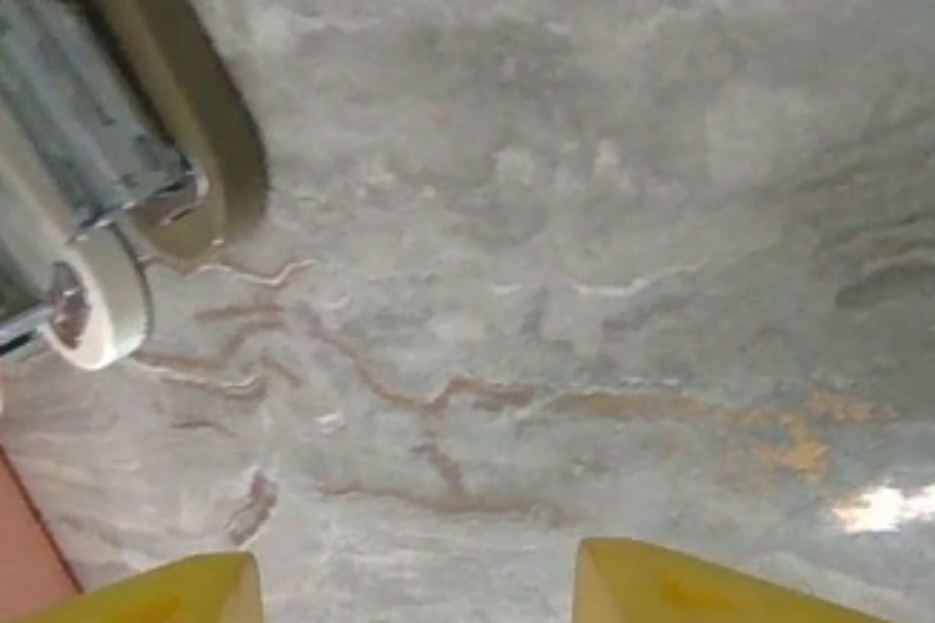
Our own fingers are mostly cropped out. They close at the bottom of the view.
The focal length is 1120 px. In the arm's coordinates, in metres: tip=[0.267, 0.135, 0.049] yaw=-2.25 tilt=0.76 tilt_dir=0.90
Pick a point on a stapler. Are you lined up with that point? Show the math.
Stapler: at (75, 104)
Spot straight below the gripper: (652, 401)
Offset right in the picture ~ -0.072 m
Offset up in the picture ~ 0.022 m
Picture right, in the arm's axes = (cos(yaw), sin(yaw)) = (cos(-2.25), sin(-2.25)) = (-0.628, -0.778)
Picture up, in the arm's axes = (-sin(yaw), cos(yaw)) = (0.778, -0.628)
Move = offset right * picture right + offset up * picture up = -0.072 * (-0.628, -0.778) + 0.022 * (0.778, -0.628) = (0.062, 0.042) m
New position = tip + move = (0.267, 0.135) + (0.062, 0.042) = (0.329, 0.177) m
Length of the move = sqrt(0.062**2 + 0.042**2) = 0.075 m
Lined up (within 0.02 m)? 0.075 >= 0.02, so no
